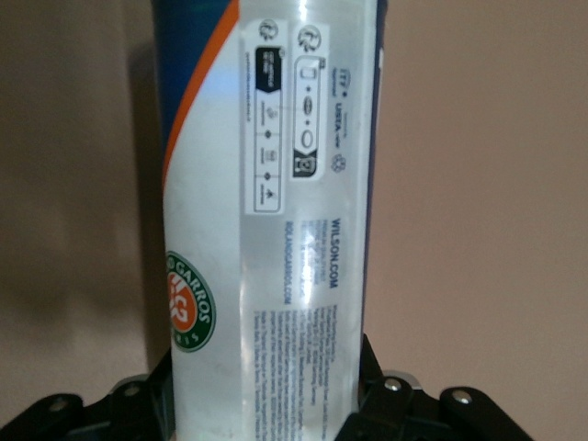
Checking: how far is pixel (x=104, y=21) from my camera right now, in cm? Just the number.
14.0
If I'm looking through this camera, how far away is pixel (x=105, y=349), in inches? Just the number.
6.1
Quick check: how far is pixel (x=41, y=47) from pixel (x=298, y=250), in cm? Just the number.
12.8
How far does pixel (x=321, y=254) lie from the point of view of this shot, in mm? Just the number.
98
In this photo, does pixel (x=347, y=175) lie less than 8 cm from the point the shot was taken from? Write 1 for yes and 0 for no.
0
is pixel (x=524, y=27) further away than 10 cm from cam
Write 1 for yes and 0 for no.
1
